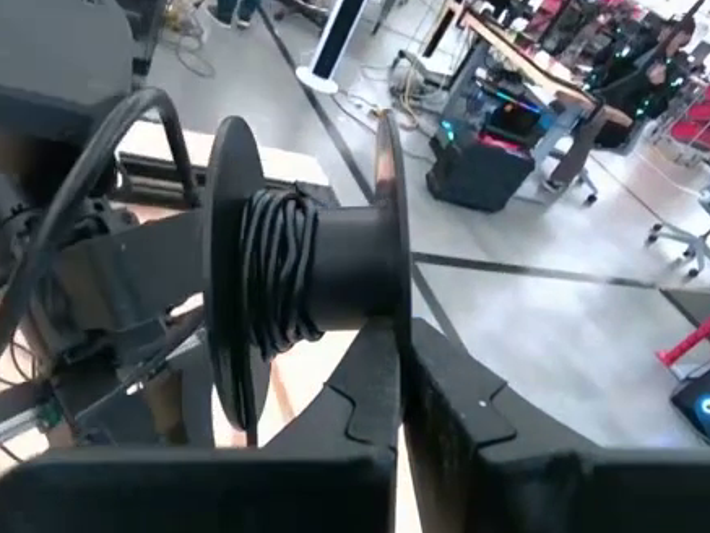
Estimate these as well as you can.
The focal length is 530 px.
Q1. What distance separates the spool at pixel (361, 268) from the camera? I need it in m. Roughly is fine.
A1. 0.12 metres

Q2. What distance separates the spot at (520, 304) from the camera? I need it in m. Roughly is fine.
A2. 2.52 metres

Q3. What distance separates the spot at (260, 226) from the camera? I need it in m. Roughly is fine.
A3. 0.12 metres

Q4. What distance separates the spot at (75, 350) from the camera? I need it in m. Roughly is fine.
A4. 0.20 metres

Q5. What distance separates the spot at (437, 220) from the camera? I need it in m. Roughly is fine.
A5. 2.78 metres

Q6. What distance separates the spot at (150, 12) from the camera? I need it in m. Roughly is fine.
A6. 2.31 metres

